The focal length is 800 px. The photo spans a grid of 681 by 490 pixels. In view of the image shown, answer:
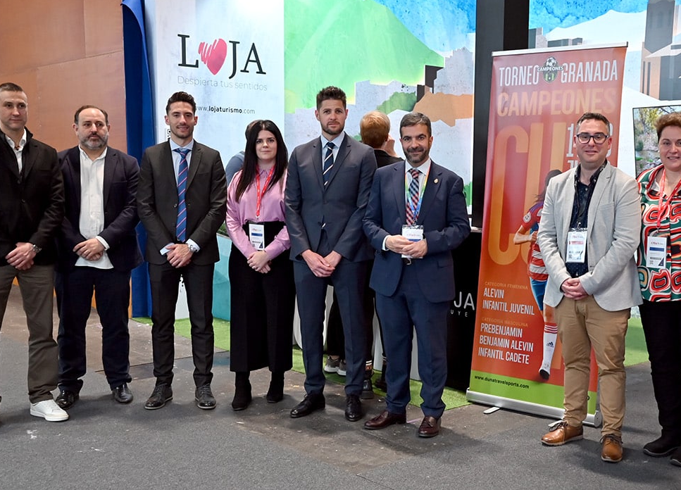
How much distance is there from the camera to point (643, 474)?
3.33m

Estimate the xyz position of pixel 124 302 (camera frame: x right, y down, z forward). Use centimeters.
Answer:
(-118, 31, 445)

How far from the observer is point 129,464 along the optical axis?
353cm

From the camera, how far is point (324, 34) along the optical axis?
24.7 feet

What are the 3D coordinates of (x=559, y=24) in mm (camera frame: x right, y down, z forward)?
(2505, -2517, 9094)

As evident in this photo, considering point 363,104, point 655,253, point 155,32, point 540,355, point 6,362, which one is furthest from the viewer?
point 363,104

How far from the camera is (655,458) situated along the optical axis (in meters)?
3.51

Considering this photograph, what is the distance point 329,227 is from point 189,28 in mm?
3089

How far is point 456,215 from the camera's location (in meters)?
3.81

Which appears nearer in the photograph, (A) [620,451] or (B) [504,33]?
(A) [620,451]

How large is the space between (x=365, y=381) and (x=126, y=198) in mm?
1672

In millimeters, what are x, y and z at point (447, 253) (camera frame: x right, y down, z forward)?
(510, 38, 3807)

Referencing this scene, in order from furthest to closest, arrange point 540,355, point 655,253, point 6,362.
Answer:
1. point 6,362
2. point 540,355
3. point 655,253

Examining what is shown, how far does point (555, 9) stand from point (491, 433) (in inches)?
260

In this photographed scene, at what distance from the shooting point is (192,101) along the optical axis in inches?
171

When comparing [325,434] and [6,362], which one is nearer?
[325,434]

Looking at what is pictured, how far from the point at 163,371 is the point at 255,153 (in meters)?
1.28

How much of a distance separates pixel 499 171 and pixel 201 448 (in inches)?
80.1

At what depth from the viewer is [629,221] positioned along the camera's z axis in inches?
133

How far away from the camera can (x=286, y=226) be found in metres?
4.11

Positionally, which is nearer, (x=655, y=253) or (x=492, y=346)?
(x=655, y=253)

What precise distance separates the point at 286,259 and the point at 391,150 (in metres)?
1.08

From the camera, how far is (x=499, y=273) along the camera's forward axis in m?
4.22
